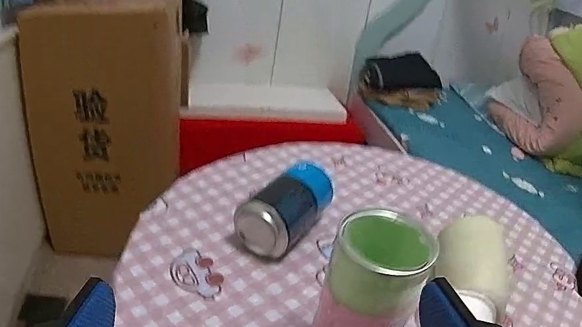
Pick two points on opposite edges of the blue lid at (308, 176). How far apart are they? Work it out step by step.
Actual size: about 5.6 cm
Endpoints: (296, 164), (331, 200)
Apparent size = sqrt((331 - 296)^2 + (200 - 164)^2) = 50 px
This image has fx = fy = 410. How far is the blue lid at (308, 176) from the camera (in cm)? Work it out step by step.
Depth = focal length * actual size / apparent size = 410 * 5.6 / 50 = 45.9 cm
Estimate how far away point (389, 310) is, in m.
0.241
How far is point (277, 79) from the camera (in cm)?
181.6
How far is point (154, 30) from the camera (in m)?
0.959
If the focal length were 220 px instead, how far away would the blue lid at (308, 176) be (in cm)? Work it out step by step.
Depth = focal length * actual size / apparent size = 220 * 5.6 / 50 = 24.6 cm
